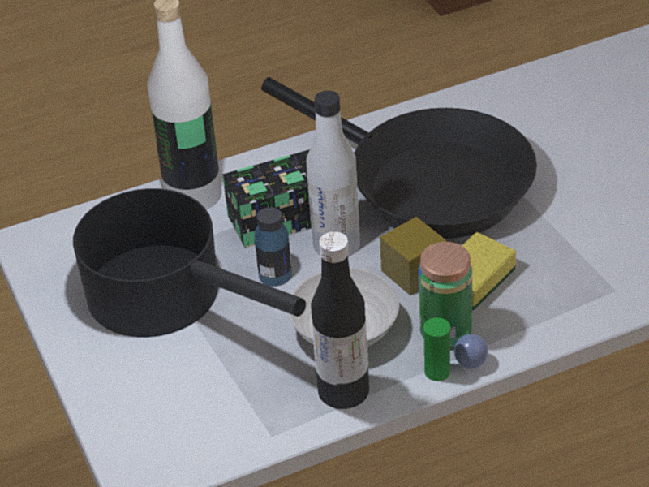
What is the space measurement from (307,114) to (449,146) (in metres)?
0.20

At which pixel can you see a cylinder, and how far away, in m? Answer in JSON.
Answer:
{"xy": [436, 349], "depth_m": 1.878}

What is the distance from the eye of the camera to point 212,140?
2.11m

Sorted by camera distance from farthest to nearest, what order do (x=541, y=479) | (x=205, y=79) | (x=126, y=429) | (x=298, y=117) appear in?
(x=298, y=117) > (x=541, y=479) > (x=205, y=79) > (x=126, y=429)

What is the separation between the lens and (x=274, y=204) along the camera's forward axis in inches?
81.68

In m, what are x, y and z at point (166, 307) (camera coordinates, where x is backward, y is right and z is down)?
(-1.963, -0.188, 0.076)

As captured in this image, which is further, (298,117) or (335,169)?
(298,117)

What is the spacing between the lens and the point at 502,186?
7.088 feet

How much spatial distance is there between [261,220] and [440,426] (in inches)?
45.20

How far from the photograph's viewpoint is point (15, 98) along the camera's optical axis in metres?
3.87

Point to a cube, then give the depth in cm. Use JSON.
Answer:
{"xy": [406, 252], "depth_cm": 199.5}

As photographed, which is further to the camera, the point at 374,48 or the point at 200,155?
the point at 374,48

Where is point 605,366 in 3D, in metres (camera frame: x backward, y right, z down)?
(-3.131, 0.533, 0.233)

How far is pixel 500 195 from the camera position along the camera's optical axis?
7.044ft

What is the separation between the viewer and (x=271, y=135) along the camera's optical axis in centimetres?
371.4

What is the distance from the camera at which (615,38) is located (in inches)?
94.51

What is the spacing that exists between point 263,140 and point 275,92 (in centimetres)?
146.7

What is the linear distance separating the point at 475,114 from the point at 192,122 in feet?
1.30

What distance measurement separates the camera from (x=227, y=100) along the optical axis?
12.541 feet
